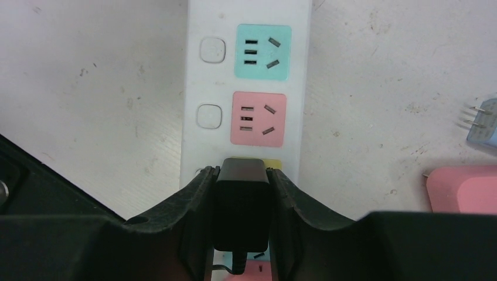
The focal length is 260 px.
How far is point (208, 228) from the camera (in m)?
0.118
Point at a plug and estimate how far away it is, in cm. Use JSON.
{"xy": [482, 136], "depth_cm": 21.9}
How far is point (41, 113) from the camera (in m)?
0.272
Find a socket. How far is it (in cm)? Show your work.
Pixel: (263, 40)
Endpoints: (235, 50), (290, 53)
Span in the image = √((290 − 235)² + (53 − 50)²) = 55 px
Physical span ≈ 3.4 cm
Depth = focal length × physical span / span in the image = 260 × 3.4 / 55 = 16.1 cm
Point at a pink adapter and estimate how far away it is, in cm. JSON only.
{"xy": [461, 187], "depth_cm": 19.0}
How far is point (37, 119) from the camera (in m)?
0.273
